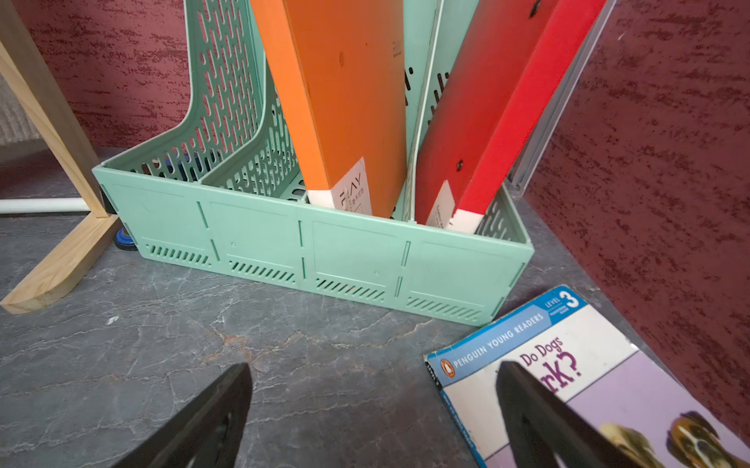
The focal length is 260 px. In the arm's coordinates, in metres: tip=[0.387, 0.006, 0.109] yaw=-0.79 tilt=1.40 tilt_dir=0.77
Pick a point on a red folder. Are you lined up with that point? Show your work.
Red folder: pixel (487, 122)
Going straight down, the gripper lands at: (360, 467)
Offset right in the image ≈ 0.067 m
Offset up in the image ≈ 0.121 m
Image right, in the arm's axes = (cos(yaw), sin(yaw)) = (cos(-0.79), sin(-0.79)) = (0.704, -0.710)
Image up, in the arm's axes = (-sin(yaw), cos(yaw)) = (0.710, 0.704)
Move = offset right × image right + offset up × image up = 0.067 × (0.704, -0.710) + 0.121 × (0.710, 0.704) = (0.133, 0.038) m
New position = tip + move = (0.387, 0.006) + (0.133, 0.038) = (0.520, 0.044) m
Distance to move = √(0.133² + 0.038²) = 0.138 m
Lined up (within 0.02 m)? 0.138 ≥ 0.02, so no
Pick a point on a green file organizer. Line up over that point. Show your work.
Green file organizer: pixel (263, 239)
Going straight down, the gripper lands at: (360, 467)
Offset right in the image ≈ -0.083 m
Offset up in the image ≈ 0.118 m
Image right, in the arm's axes = (cos(yaw), sin(yaw)) = (cos(-0.79), sin(-0.79)) = (0.704, -0.710)
Image up, in the arm's axes = (-sin(yaw), cos(yaw)) = (0.710, 0.704)
Move = offset right × image right + offset up × image up = -0.083 × (0.704, -0.710) + 0.118 × (0.710, 0.704) = (0.025, 0.142) m
New position = tip + move = (0.387, 0.006) + (0.025, 0.142) = (0.412, 0.148) m
Distance to move = √(0.025² + 0.142²) = 0.144 m
Lined up to begin with (within 0.02 m)? 0.144 ≥ 0.02, so no
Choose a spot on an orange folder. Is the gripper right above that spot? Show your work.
Orange folder: pixel (345, 101)
Going straight down, the gripper lands at: (360, 467)
Offset right in the image ≈ -0.023 m
Offset up in the image ≈ 0.156 m
Image right, in the arm's axes = (cos(yaw), sin(yaw)) = (cos(-0.79), sin(-0.79)) = (0.704, -0.710)
Image up, in the arm's axes = (-sin(yaw), cos(yaw)) = (0.710, 0.704)
Move = offset right × image right + offset up × image up = -0.023 × (0.704, -0.710) + 0.156 × (0.710, 0.704) = (0.095, 0.126) m
New position = tip + move = (0.387, 0.006) + (0.095, 0.126) = (0.482, 0.132) m
Distance to move = √(0.095² + 0.126²) = 0.158 m
Lined up (within 0.02 m)? 0.158 ≥ 0.02, so no
